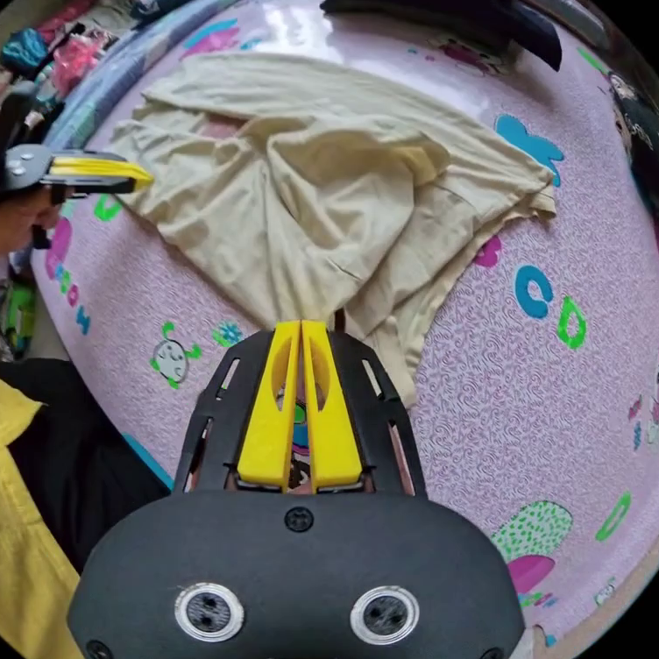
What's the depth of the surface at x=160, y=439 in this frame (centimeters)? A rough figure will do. 21 cm from the camera.
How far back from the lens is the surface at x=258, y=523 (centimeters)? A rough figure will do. Around 4 cm.
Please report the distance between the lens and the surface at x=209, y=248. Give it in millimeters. The surface at x=209, y=248 sits about 195 mm away.
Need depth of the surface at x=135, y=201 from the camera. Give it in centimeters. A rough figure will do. The surface at x=135, y=201 sits about 22 cm away.
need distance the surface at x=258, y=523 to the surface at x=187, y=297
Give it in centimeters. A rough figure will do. Around 22 cm.
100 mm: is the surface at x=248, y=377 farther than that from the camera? No
